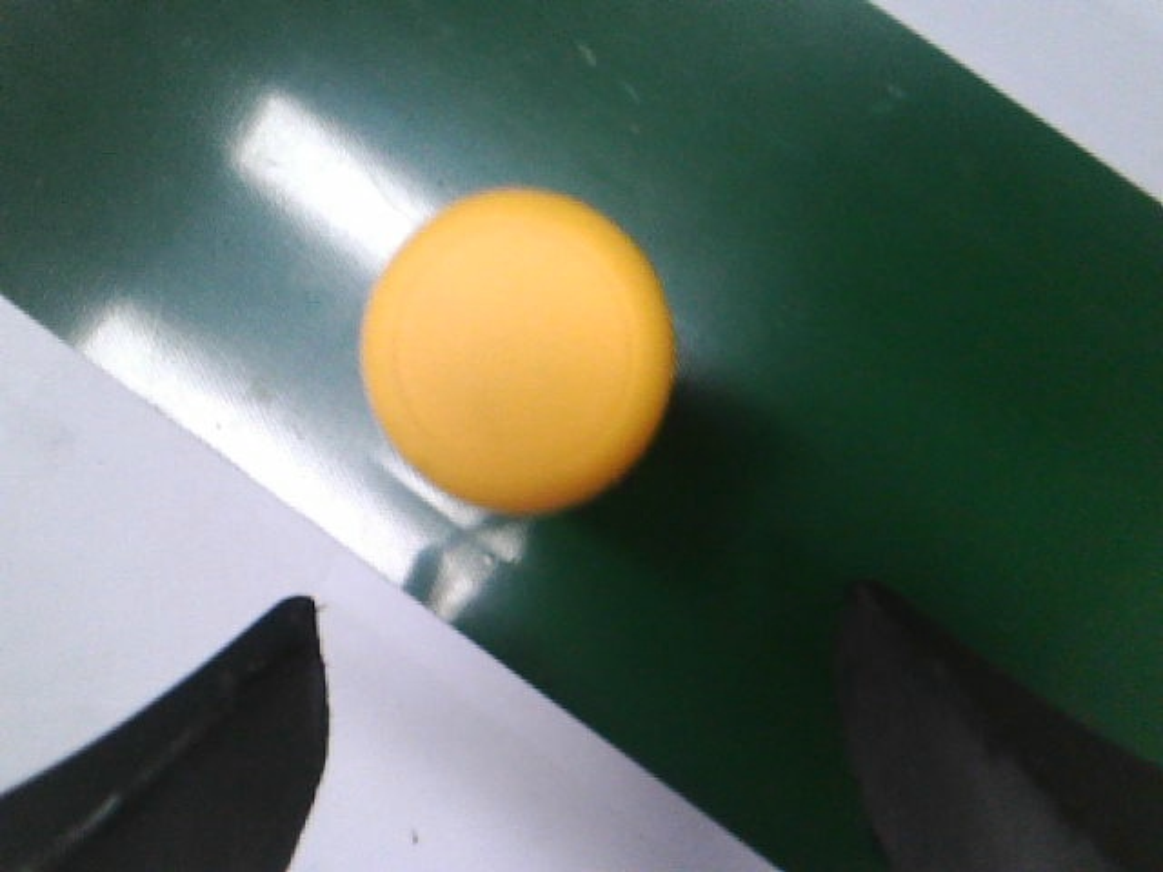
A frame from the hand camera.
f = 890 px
Check whether the width of the yellow button is under 2.2 cm. Reply YES or NO. NO
Range to the yellow button? around 9.6 cm
